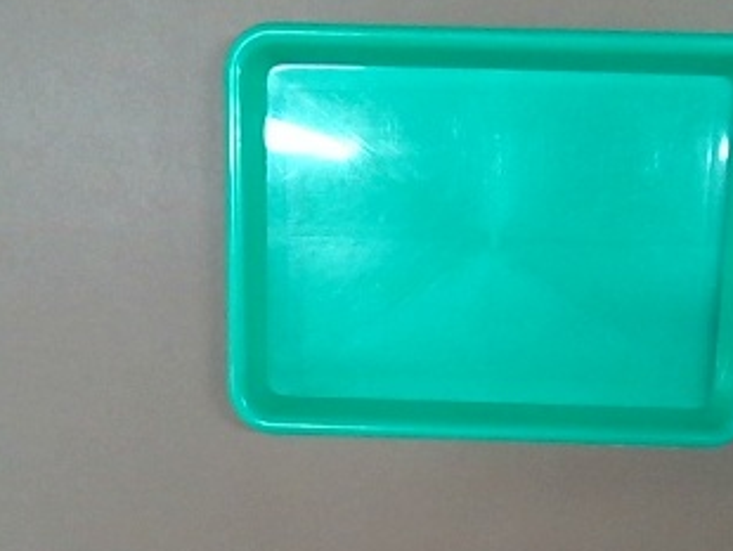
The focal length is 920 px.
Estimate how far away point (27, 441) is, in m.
0.62
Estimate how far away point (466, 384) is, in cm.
60.9
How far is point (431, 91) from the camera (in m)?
0.57
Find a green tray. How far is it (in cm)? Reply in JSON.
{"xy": [500, 235], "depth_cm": 58.9}
